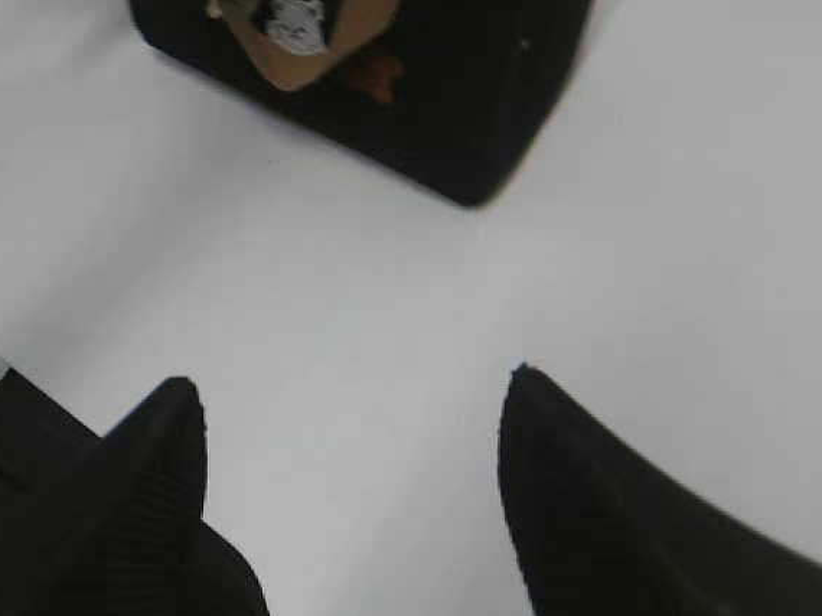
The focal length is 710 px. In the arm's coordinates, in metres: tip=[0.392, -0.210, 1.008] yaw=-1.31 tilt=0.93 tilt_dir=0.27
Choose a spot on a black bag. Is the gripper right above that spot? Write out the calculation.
Black bag: at (449, 97)
Spot straight below the gripper: (358, 585)
Offset right in the picture: about 0.049 m
Offset up in the picture: about 0.217 m
Picture right, in the arm's axes = (cos(yaw), sin(yaw)) = (cos(-1.31), sin(-1.31)) = (0.258, -0.966)
Picture up, in the arm's axes = (-sin(yaw), cos(yaw)) = (0.966, 0.258)
Move = offset right * picture right + offset up * picture up = 0.049 * (0.258, -0.966) + 0.217 * (0.966, 0.258) = (0.222, 0.009) m
New position = tip + move = (0.392, -0.210) + (0.222, 0.009) = (0.614, -0.201) m
Distance to move = sqrt(0.222^2 + 0.009^2) = 0.222 m
Lined up (within 0.02 m)? 0.222 >= 0.02, so no
